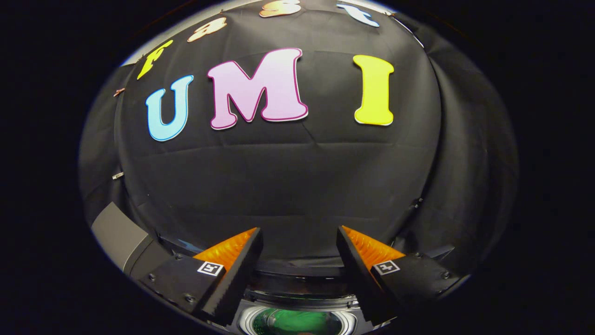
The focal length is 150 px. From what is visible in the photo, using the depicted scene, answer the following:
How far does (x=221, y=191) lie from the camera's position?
1.889 feet

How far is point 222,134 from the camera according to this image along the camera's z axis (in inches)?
18.70

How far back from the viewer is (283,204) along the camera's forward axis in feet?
1.969

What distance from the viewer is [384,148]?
493mm

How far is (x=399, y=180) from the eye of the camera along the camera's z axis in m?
0.552

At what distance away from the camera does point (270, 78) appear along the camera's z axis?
0.383 metres

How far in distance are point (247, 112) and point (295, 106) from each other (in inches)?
6.25

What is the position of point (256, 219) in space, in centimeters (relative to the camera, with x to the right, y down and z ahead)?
(-20.2, 23.6, 64.0)

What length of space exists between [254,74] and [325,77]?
229 millimetres

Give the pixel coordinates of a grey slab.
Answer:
(118, 232)

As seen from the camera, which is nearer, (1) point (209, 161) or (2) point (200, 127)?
(2) point (200, 127)

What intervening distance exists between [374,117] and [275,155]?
0.372 m

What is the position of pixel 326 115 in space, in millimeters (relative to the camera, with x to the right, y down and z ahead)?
(79, -212, 444)

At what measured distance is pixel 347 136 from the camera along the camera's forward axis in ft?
1.566

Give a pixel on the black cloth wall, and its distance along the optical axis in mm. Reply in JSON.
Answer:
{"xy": [288, 182], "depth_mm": 554}

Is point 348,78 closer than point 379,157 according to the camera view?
Yes

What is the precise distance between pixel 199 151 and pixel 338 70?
60.5 cm

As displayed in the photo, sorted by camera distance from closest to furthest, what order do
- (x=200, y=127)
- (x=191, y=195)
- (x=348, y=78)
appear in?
(x=348, y=78) < (x=200, y=127) < (x=191, y=195)

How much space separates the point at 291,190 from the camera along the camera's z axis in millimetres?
570

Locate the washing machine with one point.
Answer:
[297, 284]
